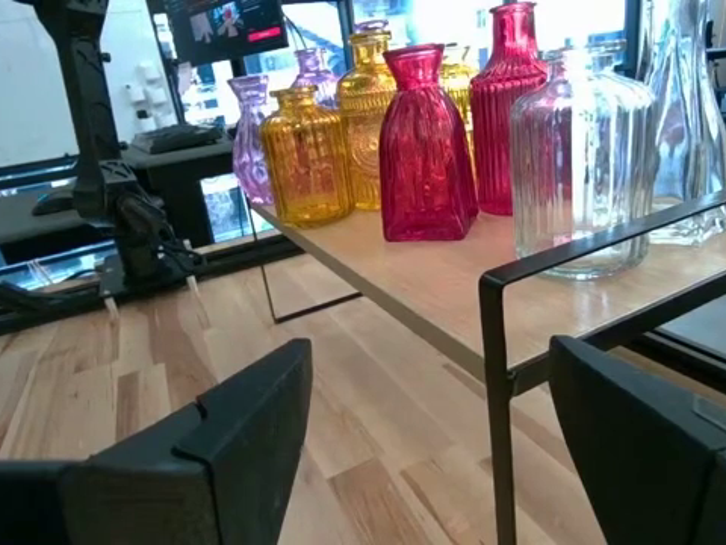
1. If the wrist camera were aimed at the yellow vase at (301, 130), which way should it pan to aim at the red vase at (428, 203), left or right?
right
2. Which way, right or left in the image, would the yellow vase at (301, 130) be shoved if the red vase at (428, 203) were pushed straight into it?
left
